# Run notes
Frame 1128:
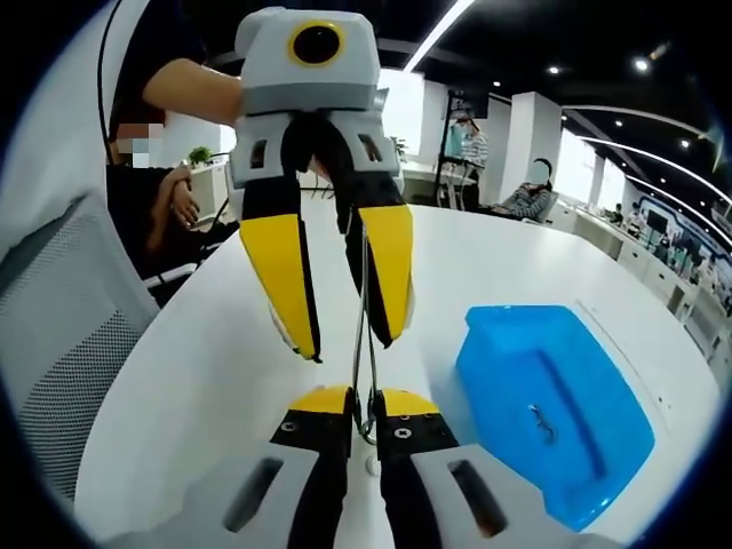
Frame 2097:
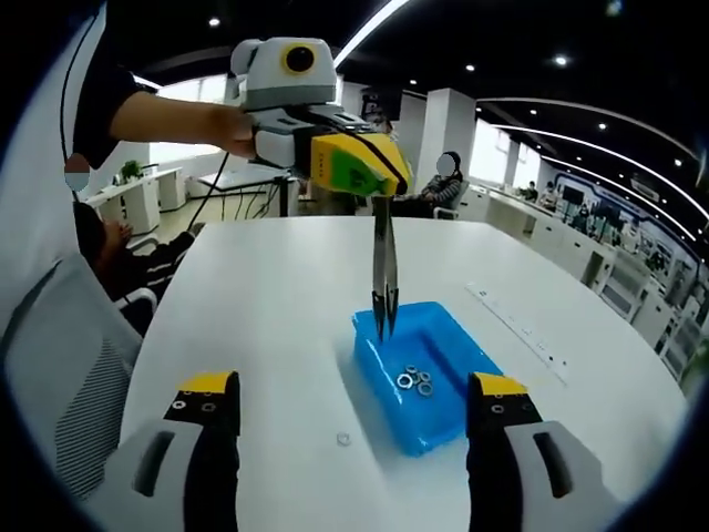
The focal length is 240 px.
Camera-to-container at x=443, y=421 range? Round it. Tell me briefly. About 0.2 meters from the camera.
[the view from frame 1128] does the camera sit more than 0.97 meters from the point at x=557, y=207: Yes
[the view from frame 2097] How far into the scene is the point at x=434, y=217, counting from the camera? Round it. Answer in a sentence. The camera is 2.0 meters from the point at x=434, y=217.
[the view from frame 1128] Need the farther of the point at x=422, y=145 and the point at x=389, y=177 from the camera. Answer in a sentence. The point at x=422, y=145 lies farther out.
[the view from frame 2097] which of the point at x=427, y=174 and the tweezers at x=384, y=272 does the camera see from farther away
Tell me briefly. Farther: the point at x=427, y=174
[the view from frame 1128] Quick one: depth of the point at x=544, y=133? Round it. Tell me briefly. Close to 2.6 meters.
